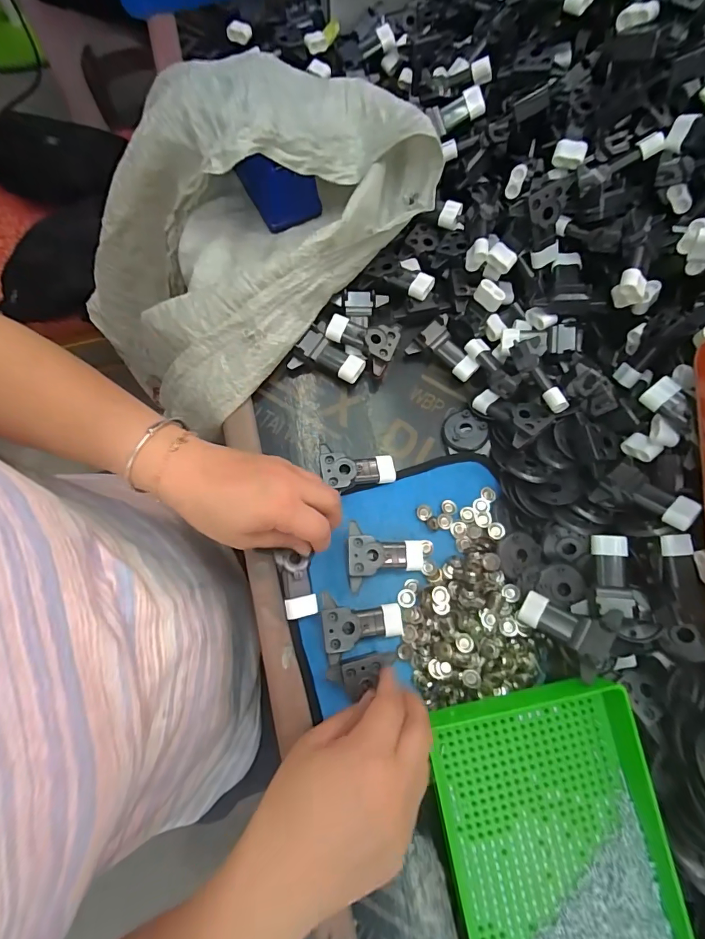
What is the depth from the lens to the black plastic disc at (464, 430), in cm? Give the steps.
Edges: (441, 430), (488, 430)
True size across the view ~ 4.4 cm
Apparent size = 488 - 441 = 47 px
Focal length ~ 420 px
Depth = focal length * true size / apparent size = 420 * 4.4 / 47 = 39.3 cm
